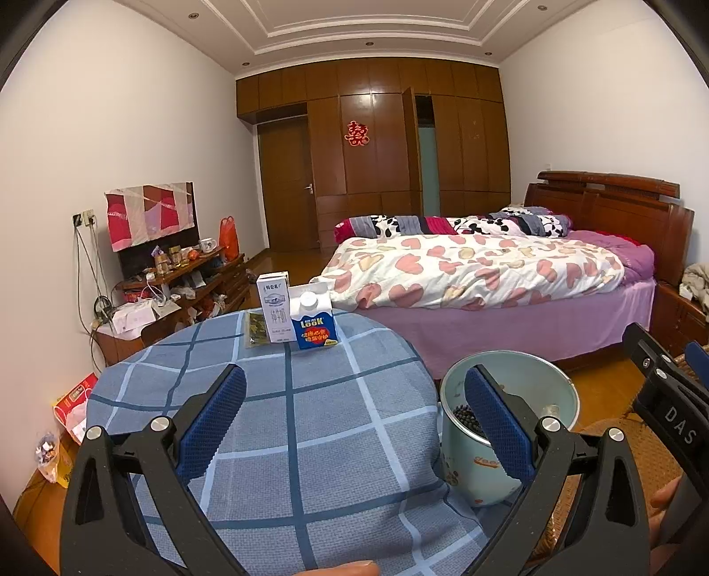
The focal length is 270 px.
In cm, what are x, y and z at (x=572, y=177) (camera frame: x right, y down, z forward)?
(198.6, -103.5, 174.3)

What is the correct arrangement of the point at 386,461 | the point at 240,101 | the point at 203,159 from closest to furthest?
the point at 386,461, the point at 203,159, the point at 240,101

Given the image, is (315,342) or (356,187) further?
(356,187)

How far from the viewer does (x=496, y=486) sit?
29.2 centimetres

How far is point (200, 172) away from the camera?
2.251 meters

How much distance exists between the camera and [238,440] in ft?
0.935

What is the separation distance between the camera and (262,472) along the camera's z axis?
24.0 centimetres

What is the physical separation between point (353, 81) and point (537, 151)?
96.08 inches

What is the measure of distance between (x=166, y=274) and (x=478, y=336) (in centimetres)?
161.8

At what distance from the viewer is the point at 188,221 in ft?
6.069

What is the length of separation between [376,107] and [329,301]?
338.2 centimetres

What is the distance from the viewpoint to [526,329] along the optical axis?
91.8 centimetres

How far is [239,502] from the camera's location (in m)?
0.196

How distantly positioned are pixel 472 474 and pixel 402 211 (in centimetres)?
334.7

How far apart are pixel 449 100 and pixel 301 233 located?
288.7 cm

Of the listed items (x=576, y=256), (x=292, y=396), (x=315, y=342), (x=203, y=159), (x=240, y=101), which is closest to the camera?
(x=292, y=396)

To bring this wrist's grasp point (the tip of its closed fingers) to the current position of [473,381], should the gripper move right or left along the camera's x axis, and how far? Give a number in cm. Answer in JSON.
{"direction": "right", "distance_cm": 4.9}

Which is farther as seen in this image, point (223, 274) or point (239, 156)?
point (239, 156)

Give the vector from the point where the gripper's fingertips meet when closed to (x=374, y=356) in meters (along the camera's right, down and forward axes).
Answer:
(0.031, 0.070, 0.300)

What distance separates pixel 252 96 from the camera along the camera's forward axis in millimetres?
2826

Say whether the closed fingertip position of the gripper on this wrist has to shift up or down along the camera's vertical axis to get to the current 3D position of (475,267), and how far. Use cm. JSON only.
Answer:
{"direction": "up", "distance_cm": 12.1}

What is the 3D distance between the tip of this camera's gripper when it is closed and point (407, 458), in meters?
0.190

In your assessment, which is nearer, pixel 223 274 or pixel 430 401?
pixel 430 401

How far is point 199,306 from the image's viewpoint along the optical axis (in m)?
1.636

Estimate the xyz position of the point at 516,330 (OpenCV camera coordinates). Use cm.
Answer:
(62.5, 15.3, 92.0)

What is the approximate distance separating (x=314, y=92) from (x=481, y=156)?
2352 mm

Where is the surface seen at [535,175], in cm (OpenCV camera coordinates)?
(216.9, -139.3, 254.3)
